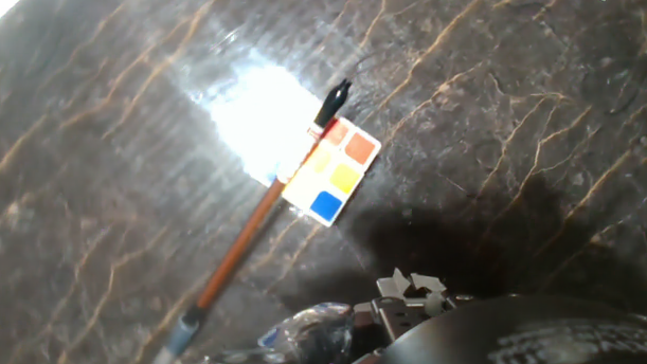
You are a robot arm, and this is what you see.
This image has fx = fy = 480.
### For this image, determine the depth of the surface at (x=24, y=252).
It's about 31.9 centimetres away.

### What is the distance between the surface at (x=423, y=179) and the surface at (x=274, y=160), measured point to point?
Looks like 10.1 centimetres.

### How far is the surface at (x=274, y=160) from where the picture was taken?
Close to 32.1 centimetres.

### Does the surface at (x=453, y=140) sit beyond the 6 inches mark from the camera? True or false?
true

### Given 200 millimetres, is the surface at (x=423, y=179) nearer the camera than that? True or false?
false

